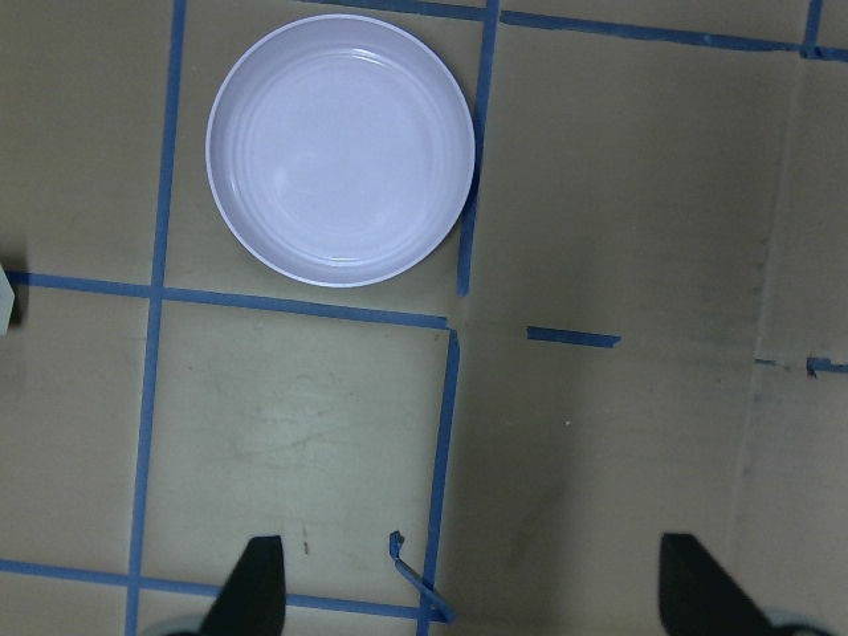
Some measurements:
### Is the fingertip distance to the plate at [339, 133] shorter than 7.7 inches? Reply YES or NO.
NO.

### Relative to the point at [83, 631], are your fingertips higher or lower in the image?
Higher.

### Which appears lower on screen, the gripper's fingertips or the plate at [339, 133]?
The gripper's fingertips.

